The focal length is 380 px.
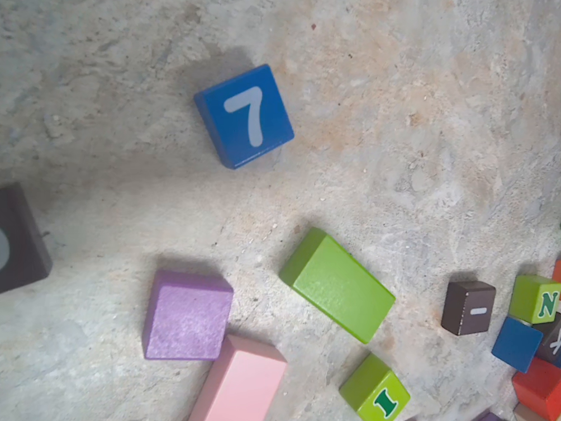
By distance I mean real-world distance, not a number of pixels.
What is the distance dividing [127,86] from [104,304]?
77mm

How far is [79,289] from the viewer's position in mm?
148

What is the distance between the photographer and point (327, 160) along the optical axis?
18.0 cm

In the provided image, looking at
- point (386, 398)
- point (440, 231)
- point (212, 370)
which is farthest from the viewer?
point (440, 231)

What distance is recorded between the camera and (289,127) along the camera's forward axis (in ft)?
0.504

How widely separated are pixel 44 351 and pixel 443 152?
20.7 centimetres

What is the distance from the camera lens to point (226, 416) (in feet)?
0.544

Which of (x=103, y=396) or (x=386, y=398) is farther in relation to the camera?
(x=386, y=398)

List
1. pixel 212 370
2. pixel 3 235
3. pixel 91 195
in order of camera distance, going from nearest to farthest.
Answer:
pixel 3 235 → pixel 91 195 → pixel 212 370

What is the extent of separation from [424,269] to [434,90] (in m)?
0.097

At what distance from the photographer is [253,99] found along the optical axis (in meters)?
0.146

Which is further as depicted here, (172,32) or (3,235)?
(172,32)

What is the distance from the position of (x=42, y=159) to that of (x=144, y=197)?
34 millimetres

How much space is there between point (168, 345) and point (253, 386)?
43 mm

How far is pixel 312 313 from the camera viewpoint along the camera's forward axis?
192 mm

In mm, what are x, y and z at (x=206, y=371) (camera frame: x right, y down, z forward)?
(-33, 69, 174)

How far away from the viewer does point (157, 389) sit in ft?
0.546

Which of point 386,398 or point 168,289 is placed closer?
point 168,289

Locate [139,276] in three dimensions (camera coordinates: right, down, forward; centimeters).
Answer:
(-5.5, 2.5, 15.6)

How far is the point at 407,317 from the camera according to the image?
220mm

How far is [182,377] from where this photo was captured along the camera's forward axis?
0.170m

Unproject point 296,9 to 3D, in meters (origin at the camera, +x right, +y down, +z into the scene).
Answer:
(0.008, -0.080, 0.162)

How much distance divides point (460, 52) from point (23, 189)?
0.690 ft
